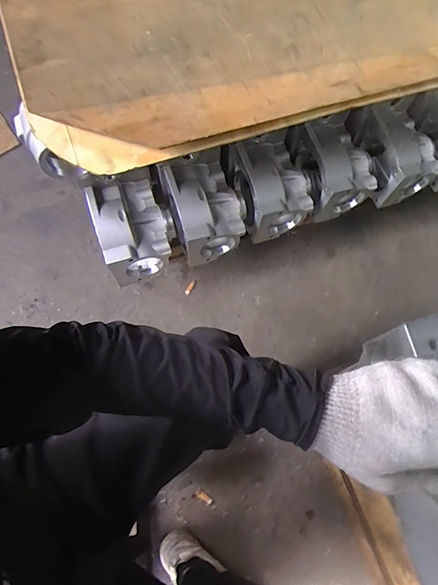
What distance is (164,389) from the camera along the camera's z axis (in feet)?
1.12

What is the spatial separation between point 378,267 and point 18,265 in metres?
0.99

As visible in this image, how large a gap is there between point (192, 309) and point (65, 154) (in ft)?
1.70

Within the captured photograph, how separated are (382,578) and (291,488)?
0.25 meters

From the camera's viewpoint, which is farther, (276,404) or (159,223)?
(159,223)

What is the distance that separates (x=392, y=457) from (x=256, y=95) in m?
0.53

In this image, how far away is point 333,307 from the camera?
101.9 cm

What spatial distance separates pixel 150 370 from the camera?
340 mm

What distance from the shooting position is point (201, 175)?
0.85m

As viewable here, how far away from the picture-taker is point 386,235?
42.96 inches

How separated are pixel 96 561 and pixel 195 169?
70.6cm

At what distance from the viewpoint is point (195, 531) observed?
0.85 m

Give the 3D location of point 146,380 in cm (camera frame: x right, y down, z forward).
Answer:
(-6.4, 7.8, 34.1)

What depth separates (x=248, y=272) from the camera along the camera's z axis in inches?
41.30

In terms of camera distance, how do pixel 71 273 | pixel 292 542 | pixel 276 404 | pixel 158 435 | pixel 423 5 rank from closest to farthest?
1. pixel 276 404
2. pixel 158 435
3. pixel 423 5
4. pixel 292 542
5. pixel 71 273

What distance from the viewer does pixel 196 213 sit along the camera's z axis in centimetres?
77.0

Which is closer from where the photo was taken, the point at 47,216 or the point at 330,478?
the point at 330,478

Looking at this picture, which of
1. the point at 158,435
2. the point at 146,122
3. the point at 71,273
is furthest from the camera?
the point at 71,273

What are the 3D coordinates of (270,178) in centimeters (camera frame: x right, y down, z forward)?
(10.5, -23.3, 78.9)

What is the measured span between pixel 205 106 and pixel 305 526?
89.0 cm

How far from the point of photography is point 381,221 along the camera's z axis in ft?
3.60

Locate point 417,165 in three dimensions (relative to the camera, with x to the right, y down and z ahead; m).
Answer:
(0.423, -0.270, 0.819)

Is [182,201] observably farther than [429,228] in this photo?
No
